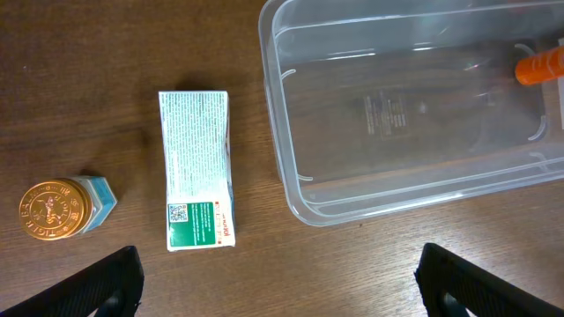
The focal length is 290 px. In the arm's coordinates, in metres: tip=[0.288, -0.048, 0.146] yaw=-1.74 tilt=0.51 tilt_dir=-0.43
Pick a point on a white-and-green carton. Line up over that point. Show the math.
White-and-green carton: at (195, 110)
Spot straight below the gripper: (255, 203)
Gap right in the image ≈ -0.048 m
Gap up in the image ≈ 0.073 m
Image right, in the arm's axes = (cos(yaw), sin(yaw)) = (cos(-1.74), sin(-1.74)) = (-0.168, -0.986)
Image up, in the arm's axes = (-sin(yaw), cos(yaw)) = (0.986, -0.168)
Move = gap right × image right + gap up × image up = -0.048 × (-0.168, -0.986) + 0.073 × (0.986, -0.168) = (0.080, 0.035) m
Target = tip + move = (0.288, -0.048) + (0.080, 0.035) = (0.368, -0.013) m
Length of the move = √(0.080² + 0.035²) = 0.087 m
Already lined up (within 0.02 m)? 0.087 ≥ 0.02, so no
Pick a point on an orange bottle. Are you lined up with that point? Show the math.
Orange bottle: at (539, 69)
Spot straight below the gripper: (255, 203)
Gap right in the image ≈ 0.269 m
Gap up in the image ≈ 0.129 m
Image right, in the arm's axes = (cos(yaw), sin(yaw)) = (cos(-1.74), sin(-1.74)) = (-0.168, -0.986)
Image up, in the arm's axes = (-sin(yaw), cos(yaw)) = (0.986, -0.168)
Move = gap right × image right + gap up × image up = 0.269 × (-0.168, -0.986) + 0.129 × (0.986, -0.168) = (0.082, -0.287) m
Target = tip + move = (0.288, -0.048) + (0.082, -0.287) = (0.370, -0.335) m
Length of the move = √(0.082² + (-0.287)²) = 0.298 m
Lined up (within 0.02 m)? 0.298 ≥ 0.02, so no
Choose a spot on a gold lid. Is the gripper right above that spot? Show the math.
Gold lid: at (55, 205)
Spot straight below the gripper: (255, 203)
Gap right in the image ≈ -0.130 m
Gap up in the image ≈ 0.005 m
Image right, in the arm's axes = (cos(yaw), sin(yaw)) = (cos(-1.74), sin(-1.74)) = (-0.168, -0.986)
Image up, in the arm's axes = (-sin(yaw), cos(yaw)) = (0.986, -0.168)
Move = gap right × image right + gap up × image up = -0.130 × (-0.168, -0.986) + 0.005 × (0.986, -0.168) = (0.027, 0.127) m
Target = tip + move = (0.288, -0.048) + (0.027, 0.127) = (0.315, 0.079) m
Length of the move = √(0.027² + 0.127²) = 0.130 m
Lined up (within 0.02 m)? 0.130 ≥ 0.02, so no
